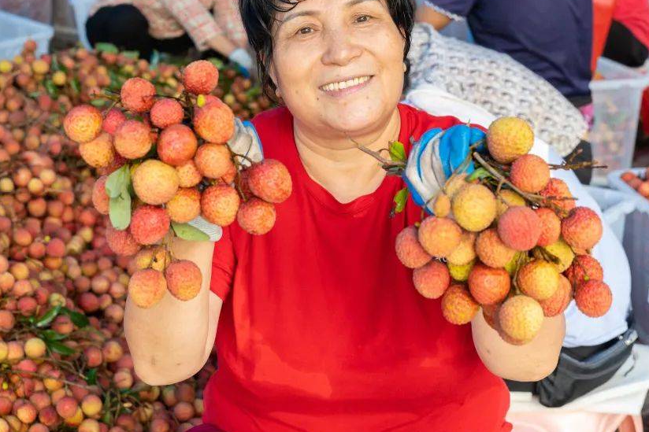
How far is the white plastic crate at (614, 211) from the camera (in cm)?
244.9
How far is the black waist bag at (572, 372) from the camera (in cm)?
183.3
